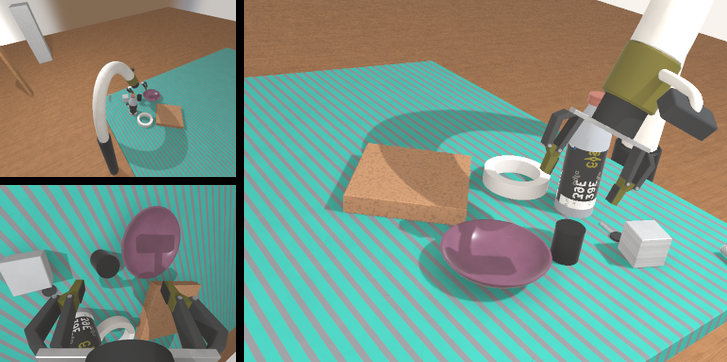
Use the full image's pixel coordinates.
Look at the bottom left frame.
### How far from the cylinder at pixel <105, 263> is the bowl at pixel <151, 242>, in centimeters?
12.9 centimeters

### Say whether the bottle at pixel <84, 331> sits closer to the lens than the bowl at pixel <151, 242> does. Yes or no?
Yes

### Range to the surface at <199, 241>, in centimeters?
The depth is 33.5 centimeters.

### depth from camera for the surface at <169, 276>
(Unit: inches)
That's 13.3 inches.

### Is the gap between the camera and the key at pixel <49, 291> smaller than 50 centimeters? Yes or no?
Yes

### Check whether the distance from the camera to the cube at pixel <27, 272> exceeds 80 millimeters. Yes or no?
Yes

